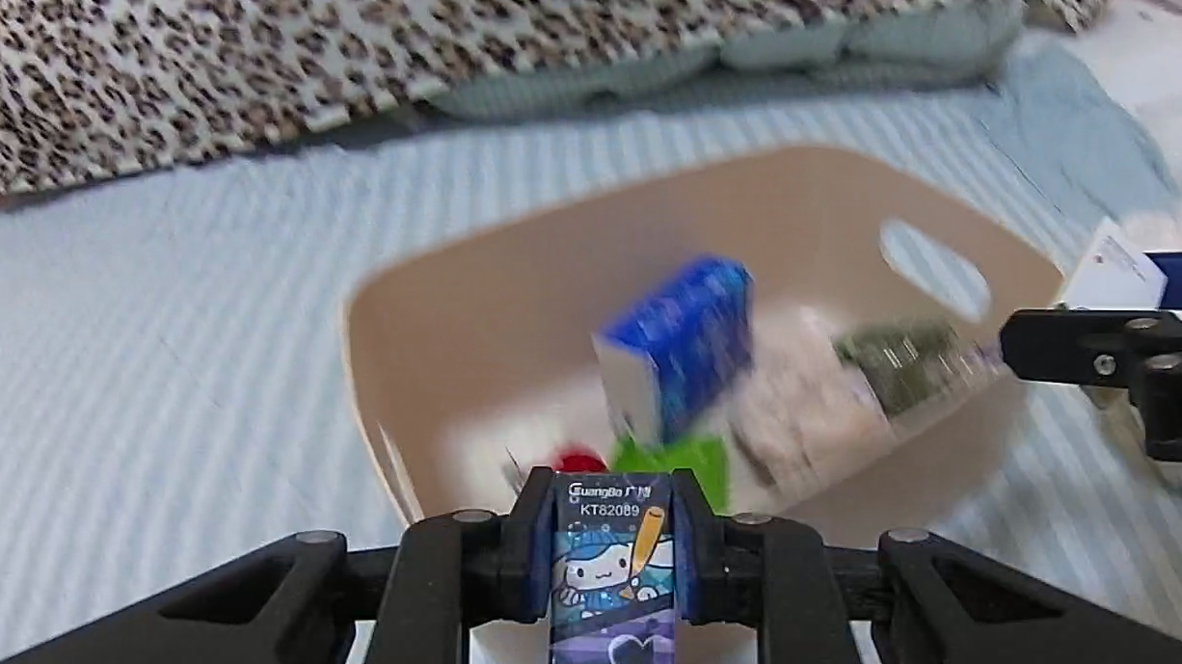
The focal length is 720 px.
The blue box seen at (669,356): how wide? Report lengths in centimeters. 6.7 centimeters.
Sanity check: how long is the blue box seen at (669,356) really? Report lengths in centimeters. 9.6 centimeters.
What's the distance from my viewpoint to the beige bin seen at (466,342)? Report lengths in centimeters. 35.8 centimeters.
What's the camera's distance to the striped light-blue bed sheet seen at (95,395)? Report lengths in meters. 0.388 meters.
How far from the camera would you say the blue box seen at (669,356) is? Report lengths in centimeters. 34.1 centimeters.
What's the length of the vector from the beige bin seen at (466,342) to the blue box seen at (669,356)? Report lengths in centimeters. 10.2 centimeters.
